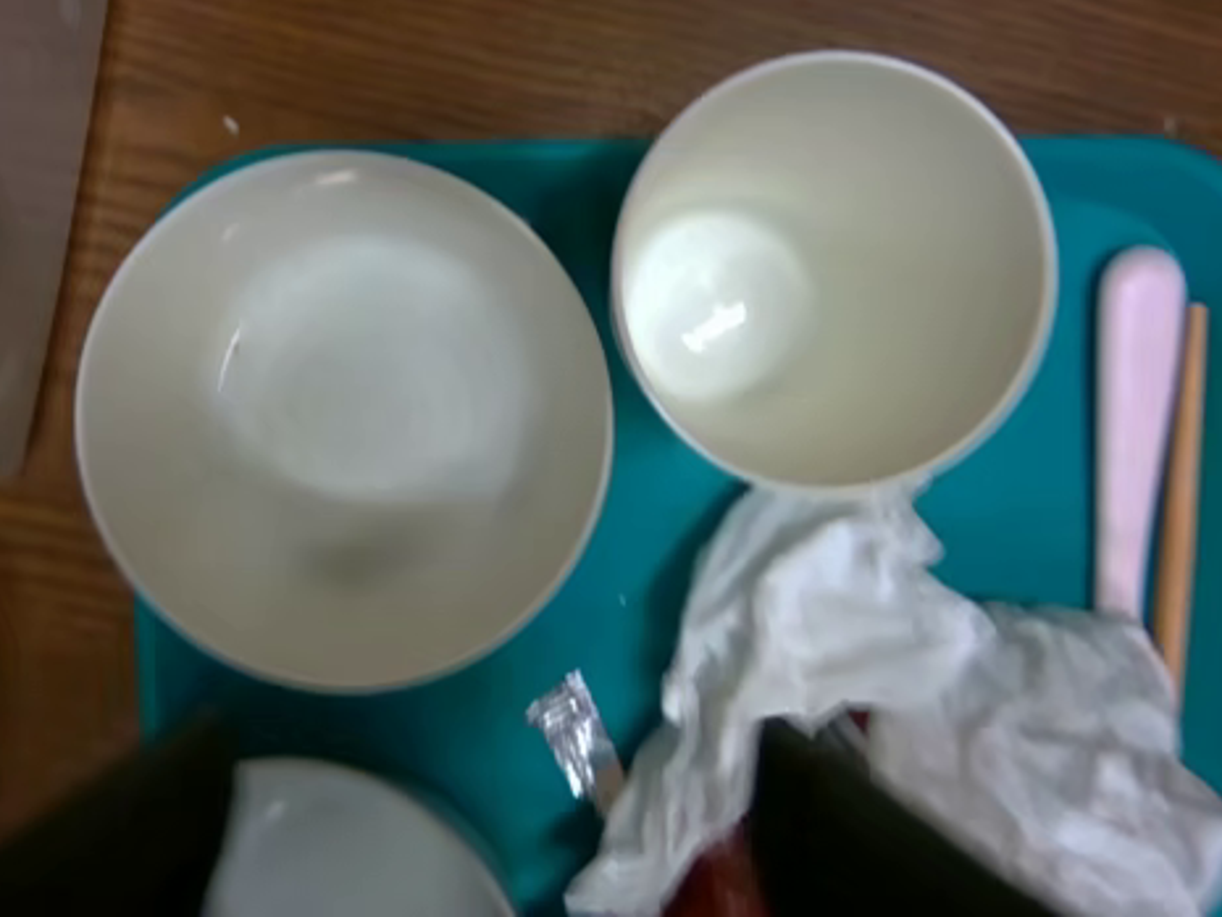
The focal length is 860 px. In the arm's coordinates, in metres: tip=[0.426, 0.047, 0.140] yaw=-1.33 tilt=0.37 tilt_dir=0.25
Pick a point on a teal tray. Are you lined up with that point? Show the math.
Teal tray: at (1141, 193)
Spot straight below the gripper: (490, 539)
Gap right in the picture ≈ 0.167 m
Gap up in the picture ≈ 0.090 m
Picture right, in the arm's axes = (cos(yaw), sin(yaw)) = (cos(-1.33), sin(-1.33)) = (0.238, -0.971)
Picture up, in the arm's axes = (-sin(yaw), cos(yaw)) = (0.971, 0.238)
Move = gap right × picture right + gap up × picture up = 0.167 × (0.238, -0.971) + 0.090 × (0.971, 0.238) = (0.127, -0.141) m
New position = tip + move = (0.426, 0.047) + (0.127, -0.141) = (0.553, -0.094) m
Distance to move = √(0.127² + (-0.141)²) = 0.190 m
Lined up (within 0.02 m)? 0.190 ≥ 0.02, so no
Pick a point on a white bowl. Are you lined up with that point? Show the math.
White bowl: at (348, 421)
Spot straight below the gripper: (490, 539)
Gap right in the picture ≈ -0.039 m
Gap up in the picture ≈ 0.028 m
Picture right, in the arm's axes = (cos(yaw), sin(yaw)) = (cos(-1.33), sin(-1.33)) = (0.238, -0.971)
Picture up, in the arm's axes = (-sin(yaw), cos(yaw)) = (0.971, 0.238)
Move = gap right × picture right + gap up × picture up = -0.039 × (0.238, -0.971) + 0.028 × (0.971, 0.238) = (0.018, 0.045) m
New position = tip + move = (0.426, 0.047) + (0.018, 0.045) = (0.444, 0.092) m
Distance to move = √(0.018² + 0.045²) = 0.048 m
Lined up (within 0.02 m)? 0.048 ≥ 0.02, so no
